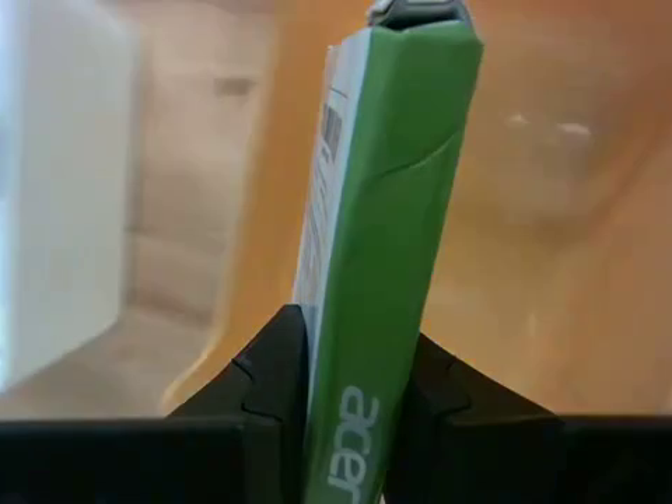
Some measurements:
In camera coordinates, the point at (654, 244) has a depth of 7.3 inches.
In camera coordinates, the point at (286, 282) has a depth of 9.0 inches.
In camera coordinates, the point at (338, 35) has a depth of 8.1 inches.
